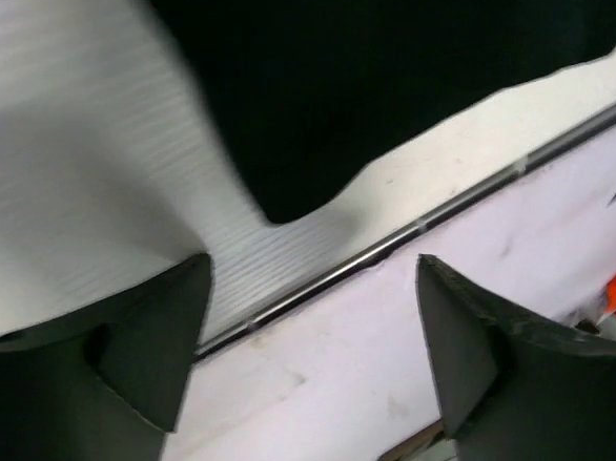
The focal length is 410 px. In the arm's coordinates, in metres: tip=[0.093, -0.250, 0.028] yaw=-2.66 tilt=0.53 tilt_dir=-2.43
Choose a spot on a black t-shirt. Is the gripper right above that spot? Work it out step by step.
Black t-shirt: pixel (366, 65)
Spot straight below the gripper: (291, 233)
Error right in the image ≈ 0.026 m
Error up in the image ≈ 0.063 m
Image right, in the arm's axes = (cos(yaw), sin(yaw)) = (cos(-2.66), sin(-2.66)) = (-0.886, -0.463)
Image up, in the arm's axes = (-sin(yaw), cos(yaw)) = (0.463, -0.886)
Move = error right * image right + error up * image up = 0.026 * (-0.886, -0.463) + 0.063 * (0.463, -0.886) = (0.006, -0.068) m
Goal = tip + move = (0.093, -0.250) + (0.006, -0.068) = (0.099, -0.318) m
Distance to move = sqrt(0.006^2 + (-0.068)^2) = 0.068 m
Lined up (within 0.02 m)? 0.068 >= 0.02, so no
